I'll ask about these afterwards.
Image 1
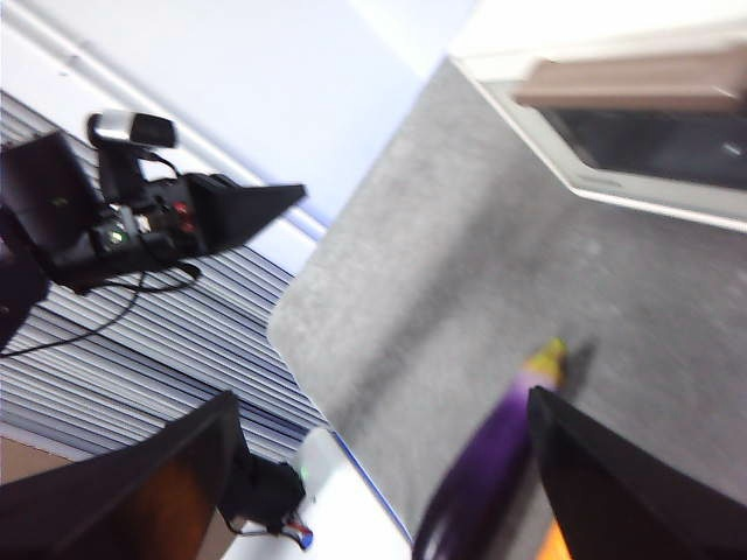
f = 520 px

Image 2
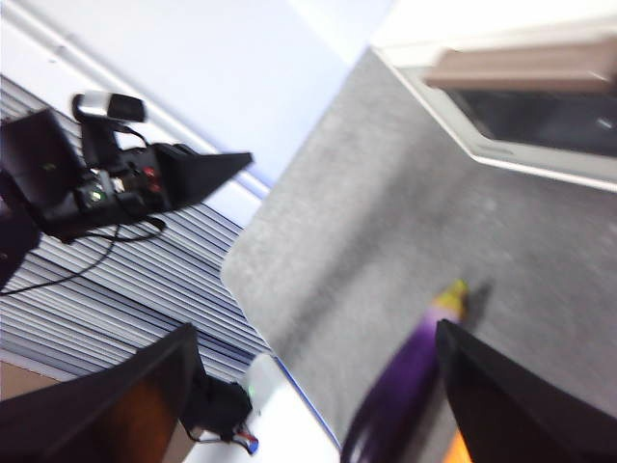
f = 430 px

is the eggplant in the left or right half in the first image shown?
Right
